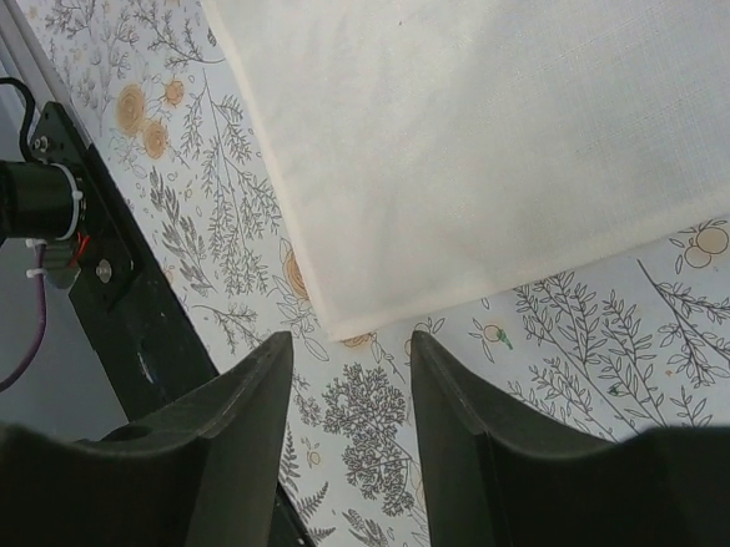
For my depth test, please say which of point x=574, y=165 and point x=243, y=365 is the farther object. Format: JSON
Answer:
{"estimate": "point x=574, y=165"}
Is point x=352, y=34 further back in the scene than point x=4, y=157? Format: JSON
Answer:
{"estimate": false}
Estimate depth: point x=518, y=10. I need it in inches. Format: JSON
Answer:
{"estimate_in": 8.5}
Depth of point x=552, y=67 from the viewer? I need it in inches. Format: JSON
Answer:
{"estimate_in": 8.3}
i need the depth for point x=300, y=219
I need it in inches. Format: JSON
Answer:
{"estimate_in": 11.5}
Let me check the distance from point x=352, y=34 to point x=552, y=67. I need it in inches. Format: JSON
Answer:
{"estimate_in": 4.3}
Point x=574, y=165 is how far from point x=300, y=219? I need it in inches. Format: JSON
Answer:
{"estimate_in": 6.0}
